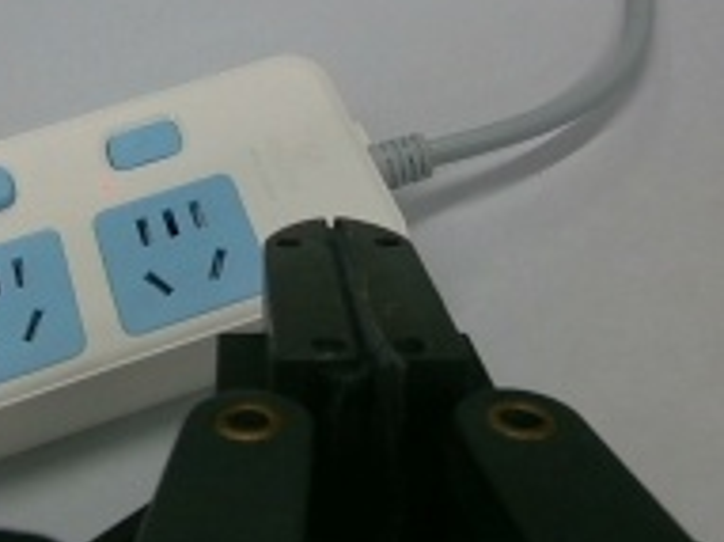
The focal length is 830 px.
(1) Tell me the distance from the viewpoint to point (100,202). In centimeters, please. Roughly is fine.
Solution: approximately 19 cm
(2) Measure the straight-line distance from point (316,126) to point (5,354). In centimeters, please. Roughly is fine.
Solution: approximately 9 cm
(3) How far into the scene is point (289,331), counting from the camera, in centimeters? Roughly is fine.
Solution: approximately 9 cm
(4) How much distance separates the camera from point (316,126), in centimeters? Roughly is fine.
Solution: approximately 20 cm
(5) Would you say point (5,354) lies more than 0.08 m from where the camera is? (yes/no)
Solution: yes
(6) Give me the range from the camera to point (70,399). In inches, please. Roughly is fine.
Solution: approximately 7 in
